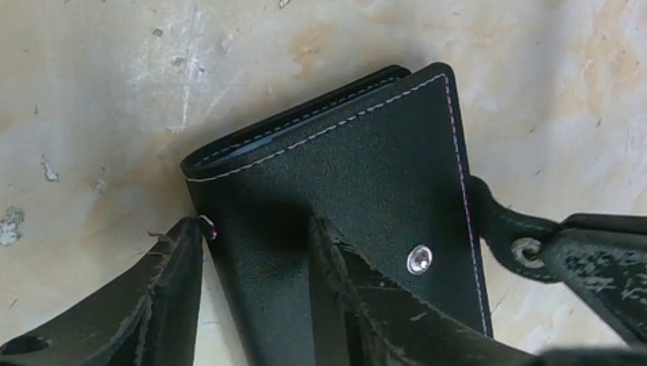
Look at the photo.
the depth at the card holder at (359, 176) (centimeters)?
=> 15.4
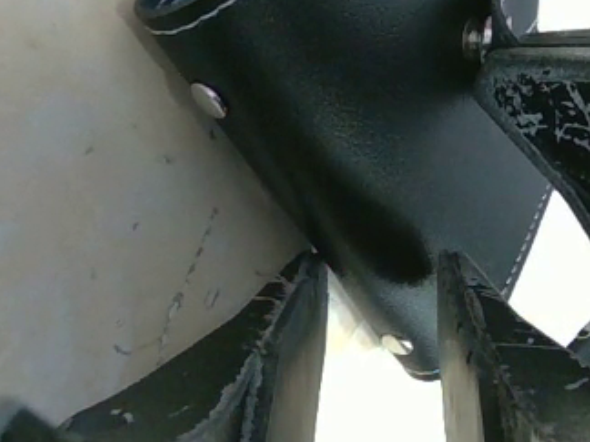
the depth at the shut card holder at (335, 40) (centimeters)?
=> 12.3
